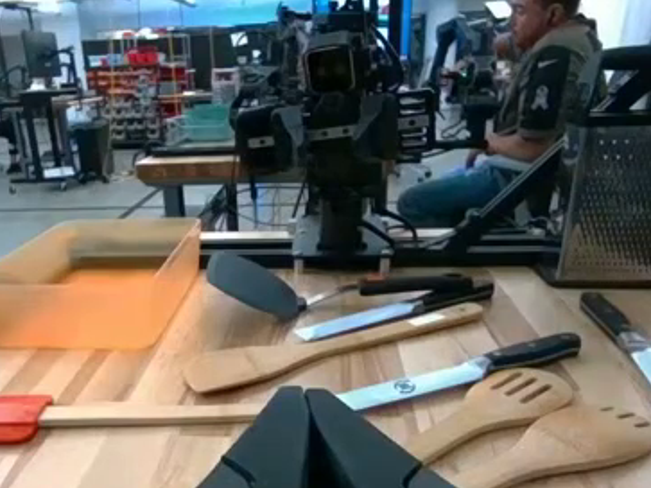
Operator: how far forward must the claw go to be level with the black handle located at (529, 354)
Report lengths in cm.
Robot: 35.1
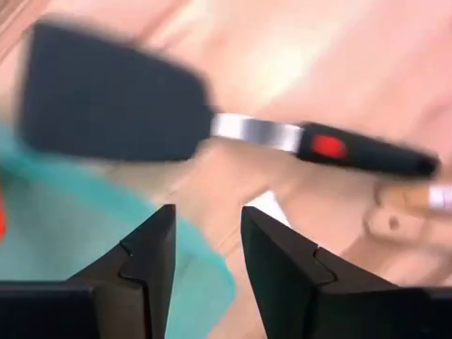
Operator: how far forward must the claw go to be level with the black handle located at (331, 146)
Report lengths in cm.
Robot: 9.2
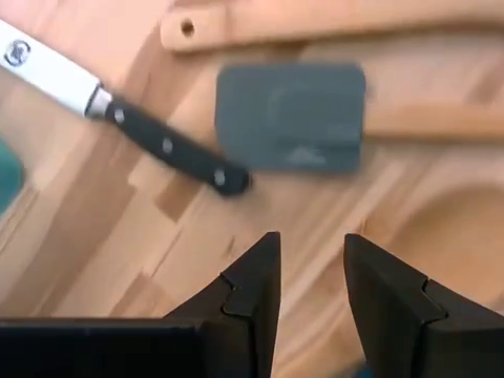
Operator: how far forward must the claw go to be level with the wooden spoon located at (226, 24)
Report lengths in cm.
Robot: 12.1
